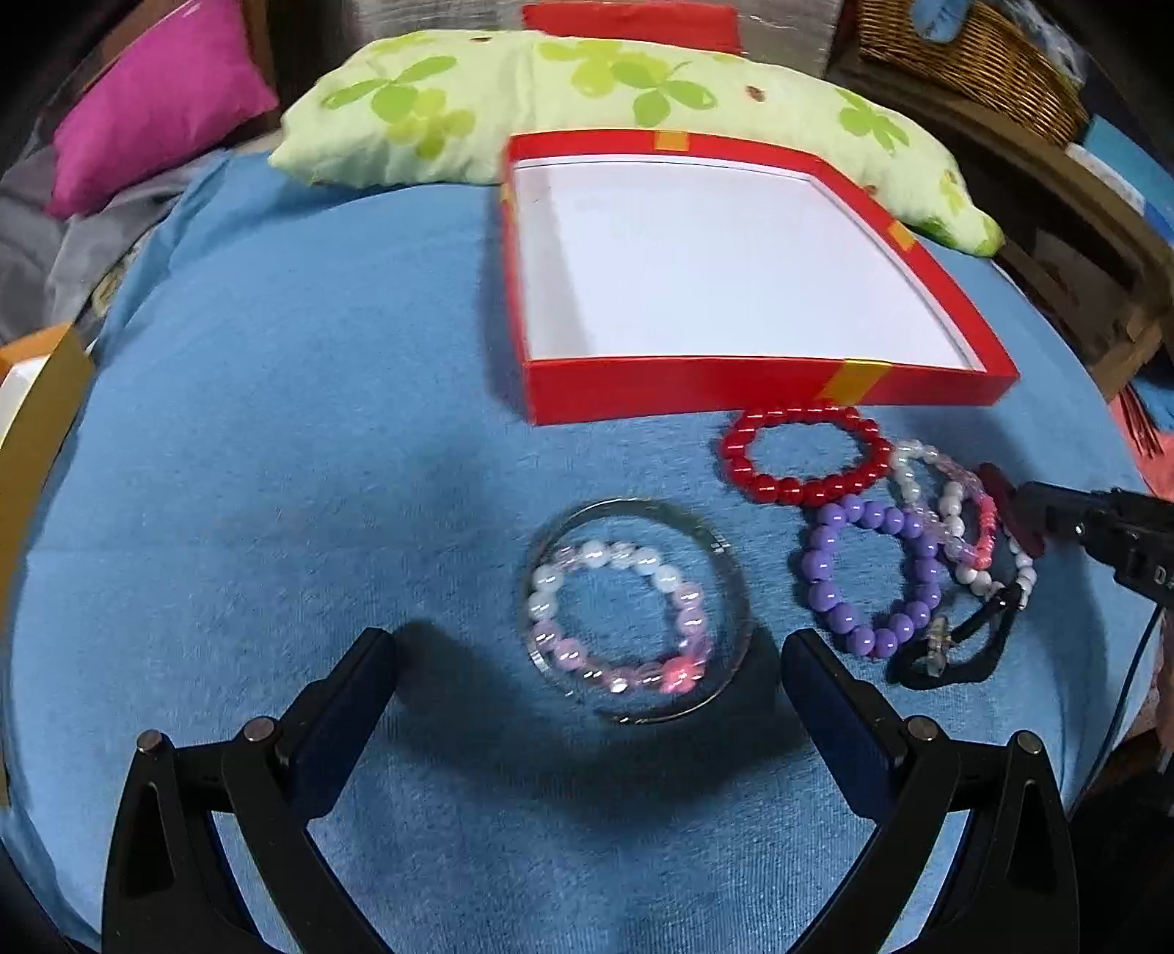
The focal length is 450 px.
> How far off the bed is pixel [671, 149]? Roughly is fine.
3cm
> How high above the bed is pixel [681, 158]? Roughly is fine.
2cm
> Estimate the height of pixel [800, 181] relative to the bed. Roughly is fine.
2cm
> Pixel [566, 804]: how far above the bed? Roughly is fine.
0cm
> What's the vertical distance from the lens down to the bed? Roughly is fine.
12cm
